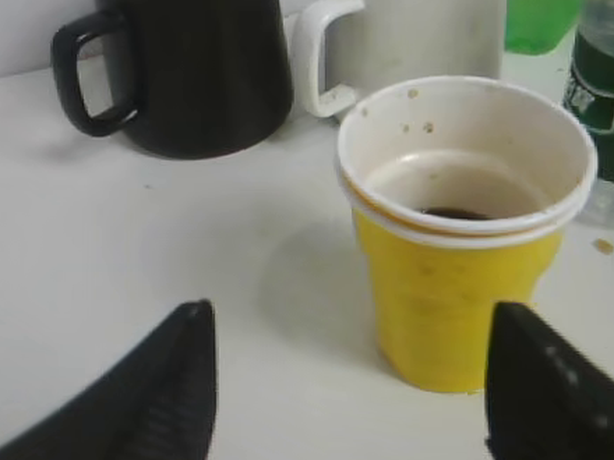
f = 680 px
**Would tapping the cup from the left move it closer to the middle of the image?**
No

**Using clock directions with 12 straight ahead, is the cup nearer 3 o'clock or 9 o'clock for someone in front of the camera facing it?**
9 o'clock

